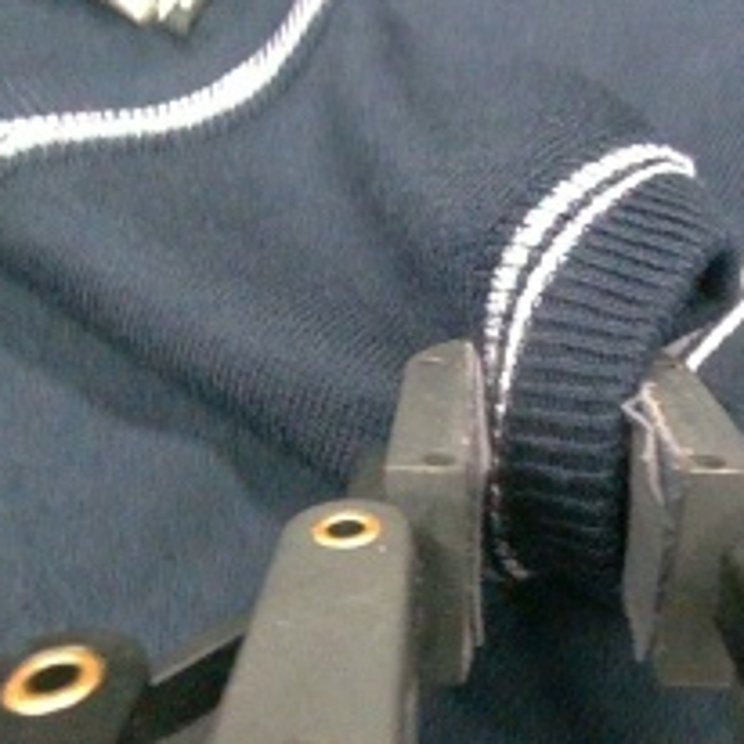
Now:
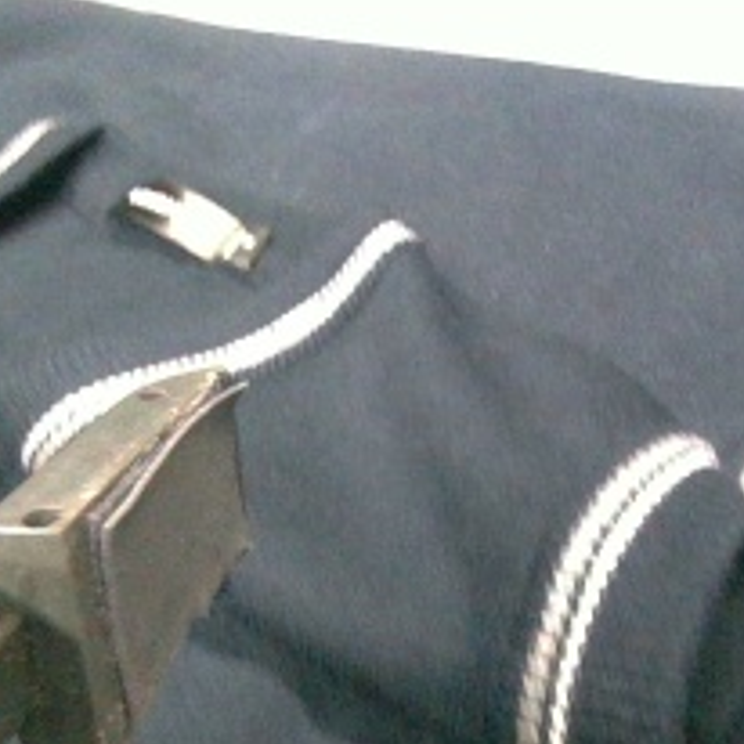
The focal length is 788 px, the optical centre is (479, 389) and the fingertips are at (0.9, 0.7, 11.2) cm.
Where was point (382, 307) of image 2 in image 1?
[329, 56]
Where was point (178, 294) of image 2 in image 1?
[105, 54]
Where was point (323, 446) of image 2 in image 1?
[269, 207]
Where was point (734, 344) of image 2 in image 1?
[728, 151]
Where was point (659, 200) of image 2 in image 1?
out of view
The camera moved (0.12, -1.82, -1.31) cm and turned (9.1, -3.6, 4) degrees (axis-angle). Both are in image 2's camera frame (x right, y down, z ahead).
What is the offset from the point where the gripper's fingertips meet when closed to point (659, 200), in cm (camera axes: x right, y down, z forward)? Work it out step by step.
Same point in image 1: out of view, so can't triangulate
Depth by eye ≈ 22.2 cm
Right of the camera = (x − centre x) × depth / focal length = (659 − 479) × 22.2 / 788 = 5.1 cm
Down from the camera = (y − centre y) × depth / focal length = (200 − 389) × 22.2 / 788 = -5.3 cm
Offset = (right, down, depth) − fingertips = (5.1, -5.3, 22.2) − (0.9, 0.7, 11.2) = (4.2, -6.0, 11.0) cm
Would the fingertips close on that exact spot? no
